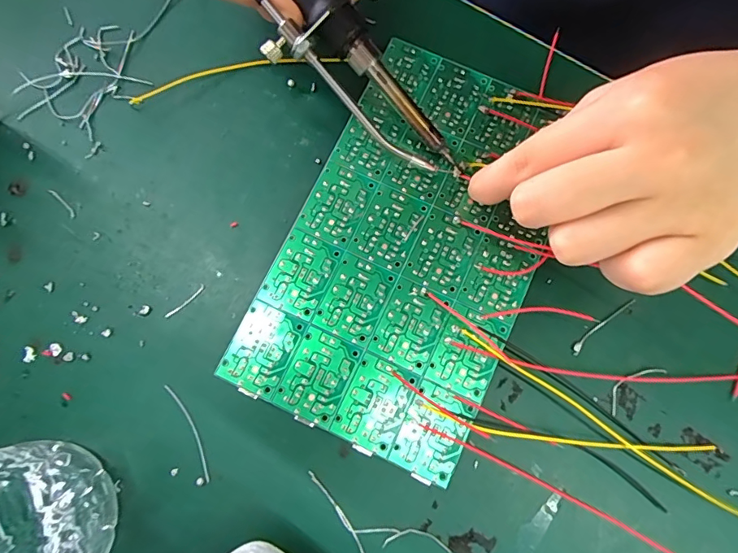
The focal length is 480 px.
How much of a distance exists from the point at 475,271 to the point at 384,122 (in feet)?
0.26

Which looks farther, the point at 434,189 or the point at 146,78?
the point at 146,78

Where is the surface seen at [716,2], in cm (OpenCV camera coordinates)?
(16.7, -13.2, 22.9)

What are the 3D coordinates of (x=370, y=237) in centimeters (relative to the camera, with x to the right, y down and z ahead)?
(0.1, -1.7, 20.7)

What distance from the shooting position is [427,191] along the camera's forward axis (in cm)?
21.2

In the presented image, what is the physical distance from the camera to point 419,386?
0.632 ft

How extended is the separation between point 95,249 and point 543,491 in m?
0.23

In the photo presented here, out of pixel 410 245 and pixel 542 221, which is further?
pixel 410 245

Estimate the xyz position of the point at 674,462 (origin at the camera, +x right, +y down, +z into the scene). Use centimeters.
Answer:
(12.8, 7.8, 19.9)

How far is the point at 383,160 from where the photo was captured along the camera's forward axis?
0.21 meters

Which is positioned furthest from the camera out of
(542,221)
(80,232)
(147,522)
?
(80,232)

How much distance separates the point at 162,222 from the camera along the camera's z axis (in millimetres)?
224

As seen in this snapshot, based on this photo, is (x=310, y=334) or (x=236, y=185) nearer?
(x=310, y=334)

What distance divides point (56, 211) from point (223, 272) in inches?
3.35

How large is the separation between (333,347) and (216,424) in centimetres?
6.1

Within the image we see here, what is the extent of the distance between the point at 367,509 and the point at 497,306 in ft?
0.33

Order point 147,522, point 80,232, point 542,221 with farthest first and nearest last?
point 80,232
point 147,522
point 542,221

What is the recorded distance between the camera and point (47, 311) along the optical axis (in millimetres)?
213

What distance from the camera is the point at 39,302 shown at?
0.700 feet

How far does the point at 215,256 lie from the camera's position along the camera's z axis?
8.62 inches

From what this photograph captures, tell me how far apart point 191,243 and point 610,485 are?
0.21 meters

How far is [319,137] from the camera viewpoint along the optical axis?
0.23 metres

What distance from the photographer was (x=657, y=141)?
0.457ft
